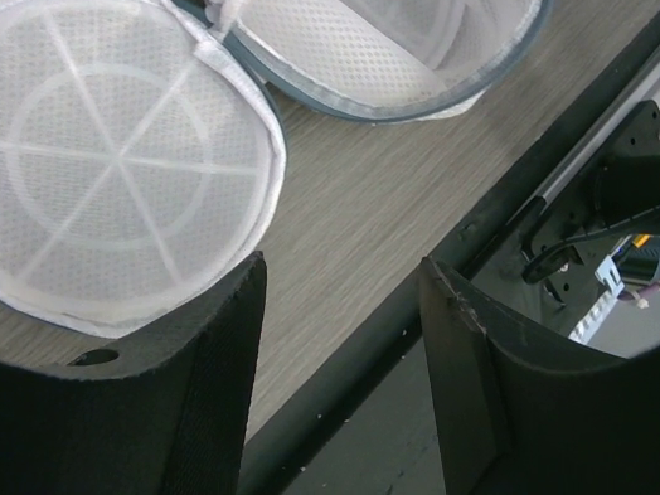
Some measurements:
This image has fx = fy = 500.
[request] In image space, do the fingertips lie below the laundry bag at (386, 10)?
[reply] yes
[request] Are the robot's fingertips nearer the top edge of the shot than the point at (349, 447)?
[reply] yes
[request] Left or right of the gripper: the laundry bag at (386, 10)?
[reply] right
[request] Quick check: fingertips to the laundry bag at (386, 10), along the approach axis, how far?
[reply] ~22 centimeters
